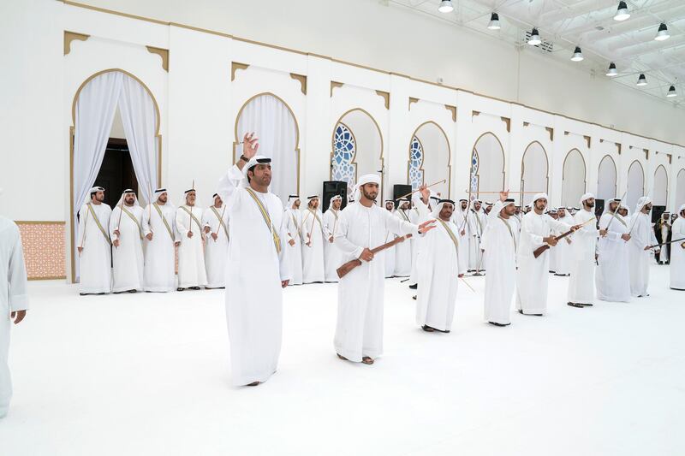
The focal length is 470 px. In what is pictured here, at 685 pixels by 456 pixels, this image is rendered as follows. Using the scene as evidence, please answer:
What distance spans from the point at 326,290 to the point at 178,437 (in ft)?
15.3

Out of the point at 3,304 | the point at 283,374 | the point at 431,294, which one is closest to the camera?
the point at 3,304

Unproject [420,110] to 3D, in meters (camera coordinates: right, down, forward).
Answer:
(1.74, -2.60, 10.37)

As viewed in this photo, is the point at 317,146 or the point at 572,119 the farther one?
the point at 572,119

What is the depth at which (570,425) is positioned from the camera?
2.54 meters

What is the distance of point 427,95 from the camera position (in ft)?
34.2

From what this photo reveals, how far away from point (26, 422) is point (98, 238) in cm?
413

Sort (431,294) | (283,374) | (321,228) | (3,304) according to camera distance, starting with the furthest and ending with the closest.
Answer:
1. (321,228)
2. (431,294)
3. (283,374)
4. (3,304)

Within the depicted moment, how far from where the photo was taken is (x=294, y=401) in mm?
2809

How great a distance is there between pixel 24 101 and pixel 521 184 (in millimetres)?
11065

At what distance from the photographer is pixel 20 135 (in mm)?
6348

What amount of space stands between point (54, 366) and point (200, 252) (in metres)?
3.57

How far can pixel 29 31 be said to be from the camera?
20.9 ft

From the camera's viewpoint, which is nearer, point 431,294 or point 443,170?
point 431,294

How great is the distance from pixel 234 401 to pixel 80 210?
4753 millimetres

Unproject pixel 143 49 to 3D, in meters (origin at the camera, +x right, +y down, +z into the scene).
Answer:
(-3.05, -2.74, 7.16)

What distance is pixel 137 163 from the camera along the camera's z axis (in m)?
7.21

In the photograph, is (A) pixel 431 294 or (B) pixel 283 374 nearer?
(B) pixel 283 374

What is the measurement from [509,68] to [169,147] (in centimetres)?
979

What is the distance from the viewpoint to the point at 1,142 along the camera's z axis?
6.22 m

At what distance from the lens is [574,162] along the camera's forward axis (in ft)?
47.9

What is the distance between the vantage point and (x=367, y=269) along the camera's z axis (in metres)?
3.58

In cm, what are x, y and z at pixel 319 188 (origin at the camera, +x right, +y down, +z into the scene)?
(-43, -75, 888)
